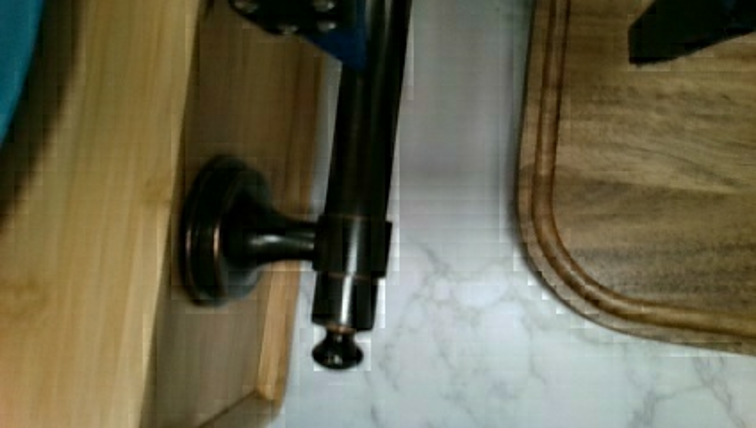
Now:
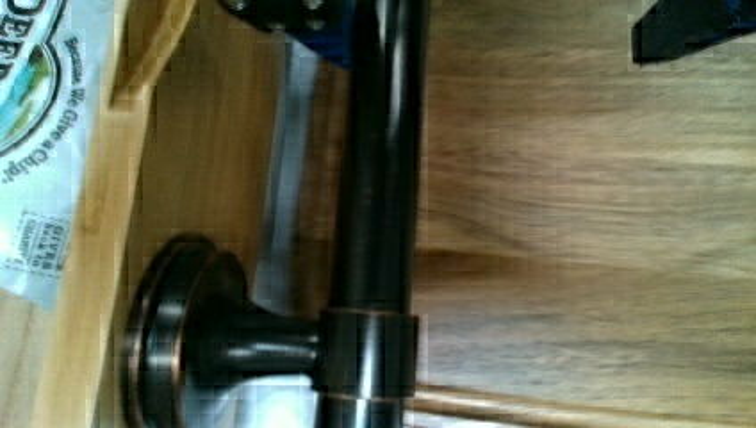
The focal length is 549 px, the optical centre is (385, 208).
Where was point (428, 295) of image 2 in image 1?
[643, 225]
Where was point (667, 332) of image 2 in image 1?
out of view
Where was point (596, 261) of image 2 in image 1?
out of view
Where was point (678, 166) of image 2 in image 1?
out of view
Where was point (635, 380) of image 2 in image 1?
out of view
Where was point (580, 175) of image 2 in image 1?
out of view
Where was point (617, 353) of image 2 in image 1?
out of view
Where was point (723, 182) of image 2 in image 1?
out of view
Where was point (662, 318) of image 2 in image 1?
out of view
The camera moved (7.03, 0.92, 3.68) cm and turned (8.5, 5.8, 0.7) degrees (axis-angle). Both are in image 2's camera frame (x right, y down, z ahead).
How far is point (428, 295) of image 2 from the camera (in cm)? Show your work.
Match in image 1: (643, 225)
Lens distortion: small
Without the rotation = (643, 225) rotated by (-8.5, -5.8, -0.7) degrees = (582, 302)
Parallax in x = 582 - 428 = 154 px
Pixels from centre = 582 - 385 = 197 px
Depth = (focal length * move right - pixels from centre * move ahead) / parallax = (549 * 7.03 - 197 * 3.68) / 154 = (3859.47 - 724.96) / 154 = 3134.51 / 154 = 20.4 cm
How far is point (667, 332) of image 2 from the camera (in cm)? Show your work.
Match in image 1: out of view, so can't triangulate
Depth by eye ~ 20.0 cm
